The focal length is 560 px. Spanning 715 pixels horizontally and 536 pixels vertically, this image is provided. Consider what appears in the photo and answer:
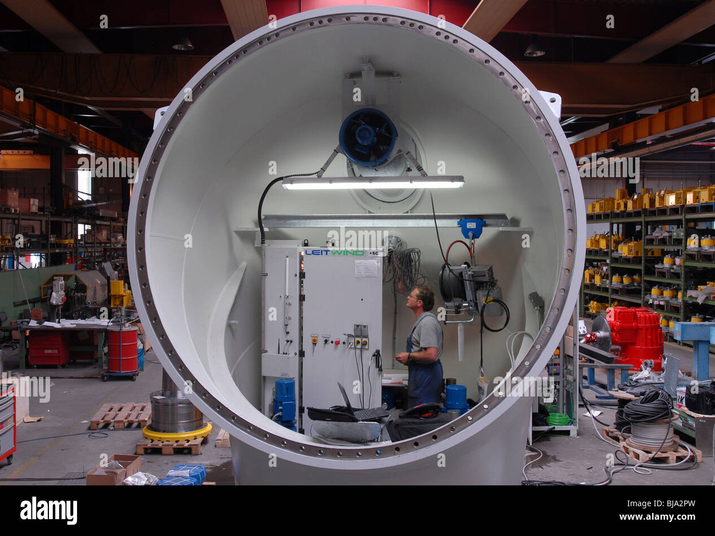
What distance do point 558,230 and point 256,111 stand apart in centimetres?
185

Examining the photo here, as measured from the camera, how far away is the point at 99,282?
11.0 meters

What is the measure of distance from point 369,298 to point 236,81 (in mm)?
2720

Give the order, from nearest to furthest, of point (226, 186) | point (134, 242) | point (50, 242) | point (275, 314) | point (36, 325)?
1. point (134, 242)
2. point (226, 186)
3. point (275, 314)
4. point (36, 325)
5. point (50, 242)

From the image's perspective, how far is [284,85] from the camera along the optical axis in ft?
10.6

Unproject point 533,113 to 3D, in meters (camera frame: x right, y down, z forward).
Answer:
(0.73, -0.64, 2.32)

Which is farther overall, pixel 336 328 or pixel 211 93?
pixel 336 328

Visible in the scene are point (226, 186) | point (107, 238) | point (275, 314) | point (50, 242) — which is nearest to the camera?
point (226, 186)

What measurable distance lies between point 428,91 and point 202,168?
1.51m

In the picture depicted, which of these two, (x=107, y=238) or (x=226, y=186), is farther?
(x=107, y=238)

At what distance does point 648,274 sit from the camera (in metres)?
12.0

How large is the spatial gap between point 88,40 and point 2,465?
5.78m

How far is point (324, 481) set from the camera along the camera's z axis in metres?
2.29

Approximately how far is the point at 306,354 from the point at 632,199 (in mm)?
9457

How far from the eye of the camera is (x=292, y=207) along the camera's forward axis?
4.57 metres

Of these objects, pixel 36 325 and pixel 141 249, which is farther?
pixel 36 325

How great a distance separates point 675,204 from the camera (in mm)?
10458

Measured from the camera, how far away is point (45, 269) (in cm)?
1118

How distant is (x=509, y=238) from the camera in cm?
422

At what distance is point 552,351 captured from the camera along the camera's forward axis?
2.16m

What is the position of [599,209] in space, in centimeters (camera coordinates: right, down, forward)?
(570, -137, 1322)

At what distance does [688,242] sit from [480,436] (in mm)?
9664

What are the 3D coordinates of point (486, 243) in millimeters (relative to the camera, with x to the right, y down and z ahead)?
(1027, -196, 4464)
